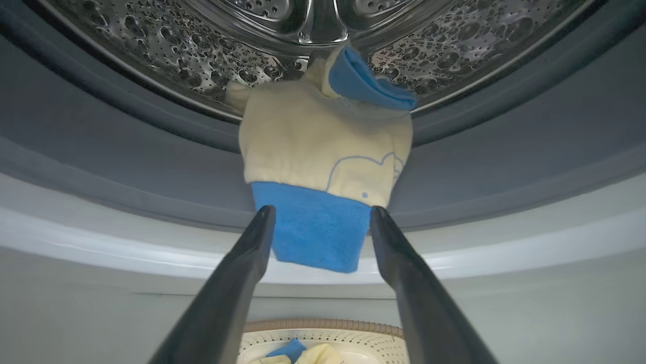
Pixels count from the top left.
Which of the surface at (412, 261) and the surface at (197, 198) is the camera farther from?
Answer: the surface at (197, 198)
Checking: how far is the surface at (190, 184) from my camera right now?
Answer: about 16.0 centimeters
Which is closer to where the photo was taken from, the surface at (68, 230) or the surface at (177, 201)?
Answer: the surface at (177, 201)
